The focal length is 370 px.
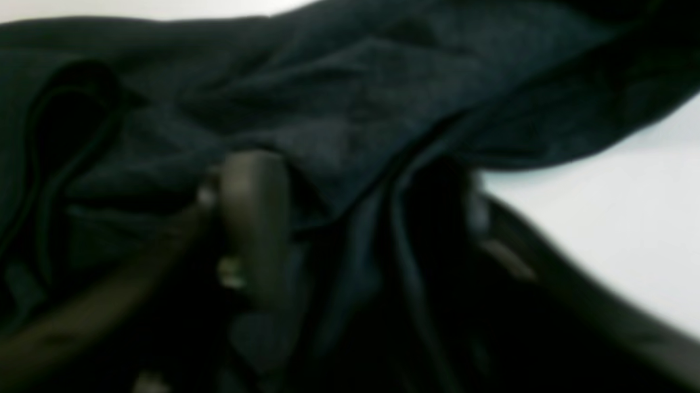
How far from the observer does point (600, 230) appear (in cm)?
10.8

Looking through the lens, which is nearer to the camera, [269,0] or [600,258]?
[600,258]

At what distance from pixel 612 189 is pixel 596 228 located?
0.01 meters

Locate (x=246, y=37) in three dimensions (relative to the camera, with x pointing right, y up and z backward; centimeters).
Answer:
(-3.9, 5.9, -14.1)

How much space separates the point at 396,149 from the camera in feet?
0.37

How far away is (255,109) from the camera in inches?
5.22

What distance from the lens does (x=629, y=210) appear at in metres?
0.11

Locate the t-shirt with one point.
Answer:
(397, 101)

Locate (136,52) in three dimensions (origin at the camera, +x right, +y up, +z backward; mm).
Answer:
(-87, 58, -154)

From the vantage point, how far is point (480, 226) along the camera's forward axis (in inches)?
3.13

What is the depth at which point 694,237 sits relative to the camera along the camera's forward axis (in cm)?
9.9

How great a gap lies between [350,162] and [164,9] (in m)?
0.13

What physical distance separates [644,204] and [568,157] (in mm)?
27

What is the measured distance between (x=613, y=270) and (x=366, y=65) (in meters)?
0.10

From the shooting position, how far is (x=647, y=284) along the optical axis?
10.3cm

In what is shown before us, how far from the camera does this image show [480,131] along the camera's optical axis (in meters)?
0.11

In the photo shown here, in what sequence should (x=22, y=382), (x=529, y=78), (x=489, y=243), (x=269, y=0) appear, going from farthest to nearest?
1. (x=269, y=0)
2. (x=529, y=78)
3. (x=489, y=243)
4. (x=22, y=382)

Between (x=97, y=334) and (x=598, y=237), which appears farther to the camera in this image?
(x=598, y=237)
